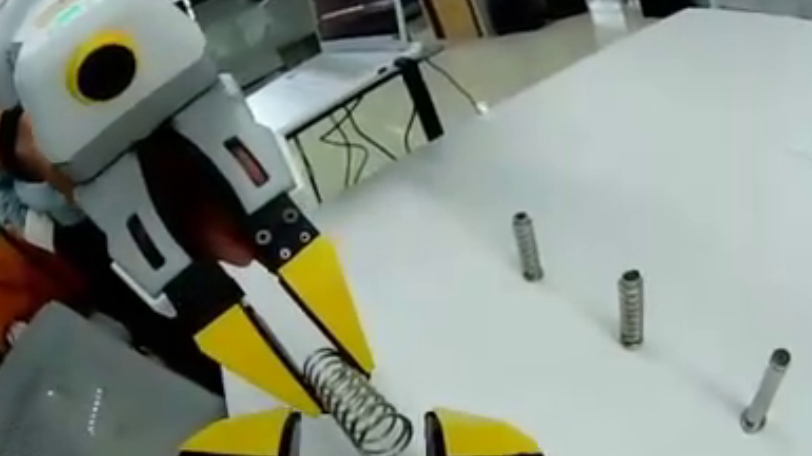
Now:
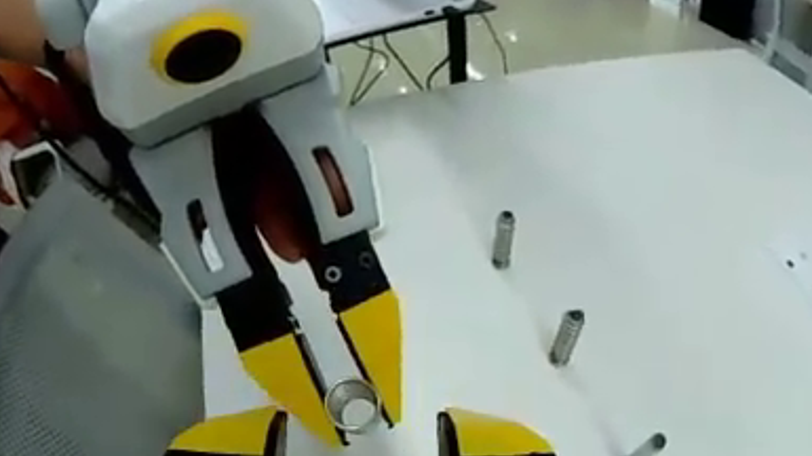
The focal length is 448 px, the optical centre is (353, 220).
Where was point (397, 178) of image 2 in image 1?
[400, 236]
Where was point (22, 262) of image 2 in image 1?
[17, 393]
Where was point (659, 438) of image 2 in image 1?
[780, 354]
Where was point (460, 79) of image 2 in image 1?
[437, 133]
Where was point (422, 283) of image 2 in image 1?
[456, 322]
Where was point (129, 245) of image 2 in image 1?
[133, 365]
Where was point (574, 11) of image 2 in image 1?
[530, 58]
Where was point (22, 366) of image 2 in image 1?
out of view
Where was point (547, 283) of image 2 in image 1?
[588, 273]
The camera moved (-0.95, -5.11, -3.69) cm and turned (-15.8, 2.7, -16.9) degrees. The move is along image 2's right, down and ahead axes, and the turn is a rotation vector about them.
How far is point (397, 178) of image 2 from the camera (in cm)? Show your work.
Match in image 1: (400, 236)
Lens distortion: small
Corrected for the turn = (400, 236) rotated by (15.8, -2.7, 16.9) degrees = (391, 123)
Shift in y = 123 - 178 = -55 px
Pixels from centre = 123 - 220 = -97 px
Depth = (focal length * move down - pixels from centre * move ahead) / shift = (448 * (-5.11) - (-97) * (-3.69)) / (-55) = (-2289.28 - 357.93) / (-55) = -2647.21 / (-55) = 48.1 cm
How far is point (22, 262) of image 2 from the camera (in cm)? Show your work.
Match in image 1: (17, 393)
Lens distortion: too large to triangulate
Depth by eye: about 25.0 cm
